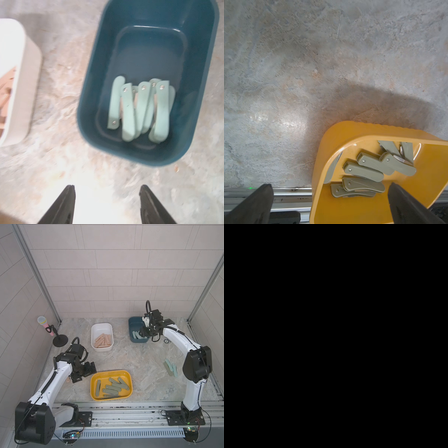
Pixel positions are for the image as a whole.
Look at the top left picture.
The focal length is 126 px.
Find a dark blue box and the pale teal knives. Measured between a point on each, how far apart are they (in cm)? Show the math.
Dark blue box: pixel (96, 77), depth ≈ 23.8 cm
Pale teal knives: pixel (128, 110), depth ≈ 22.8 cm
Difference in the image plane ≈ 8.2 cm
Depth difference = 23.8 − 22.8 = 1.0 cm
Distance = √(difference in the image plane² + depth difference²) = √(8.2² + 1.0²) = 8.3 cm
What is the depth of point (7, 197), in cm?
29.4
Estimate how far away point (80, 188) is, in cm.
25.7
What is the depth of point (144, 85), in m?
0.23
